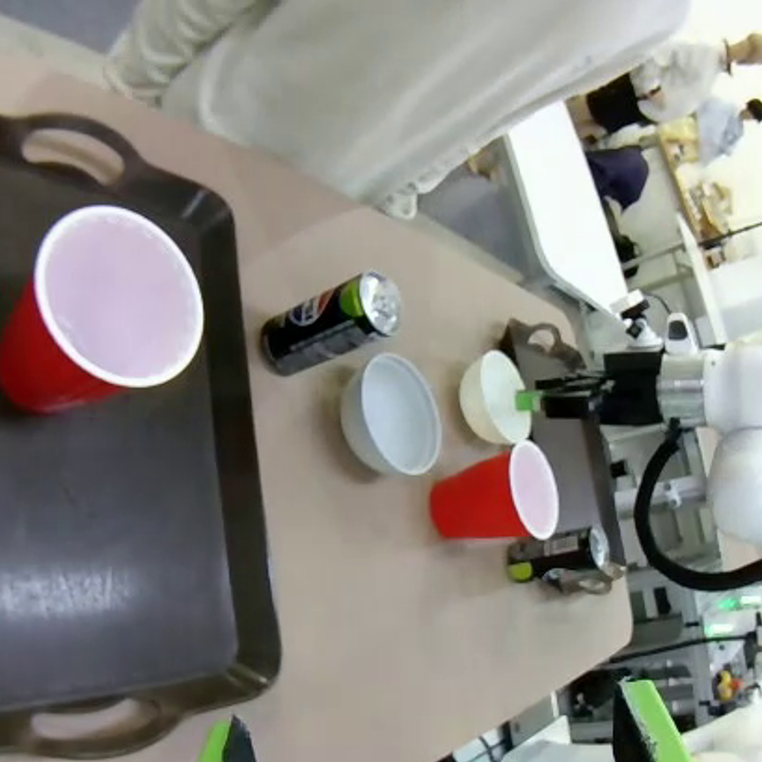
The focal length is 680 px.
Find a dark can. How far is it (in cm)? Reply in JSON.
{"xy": [353, 315], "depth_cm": 48.1}
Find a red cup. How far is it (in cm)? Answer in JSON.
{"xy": [502, 498], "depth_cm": 62.5}
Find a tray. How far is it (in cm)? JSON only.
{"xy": [71, 559], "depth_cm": 36.5}
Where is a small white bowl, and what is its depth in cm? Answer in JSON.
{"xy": [390, 408], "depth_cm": 63.3}
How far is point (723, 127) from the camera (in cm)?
322.3
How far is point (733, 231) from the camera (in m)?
3.691
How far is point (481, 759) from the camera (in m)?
0.916
